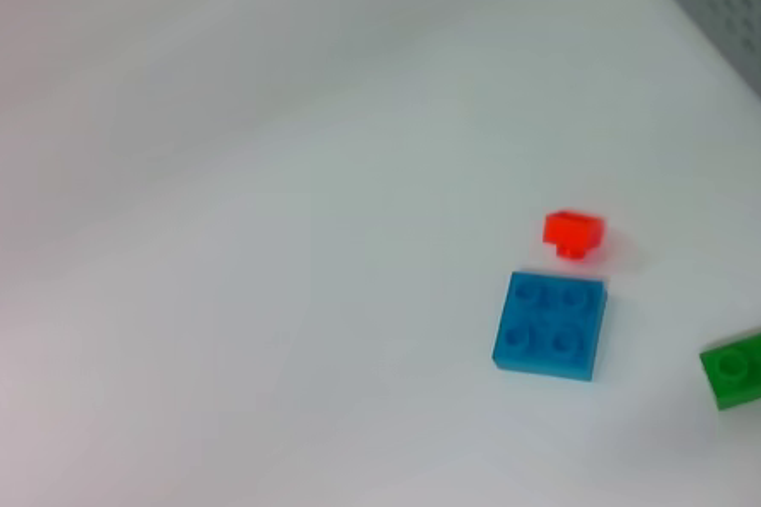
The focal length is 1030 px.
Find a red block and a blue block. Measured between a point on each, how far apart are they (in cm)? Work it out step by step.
Red block: at (574, 233), depth: about 33.8 cm
Blue block: at (551, 318), depth: about 32.8 cm
Offset across the image: about 2.8 cm
Depth offset = 33.8 - 32.8 = 1.0 cm
Straight-line distance = sqrt(offset across the image^2 + depth offset^2) = sqrt(2.8^2 + 1.0^2) = 3.0 cm
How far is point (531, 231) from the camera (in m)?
0.356
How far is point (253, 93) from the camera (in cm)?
42.3
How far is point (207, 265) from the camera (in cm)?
38.6
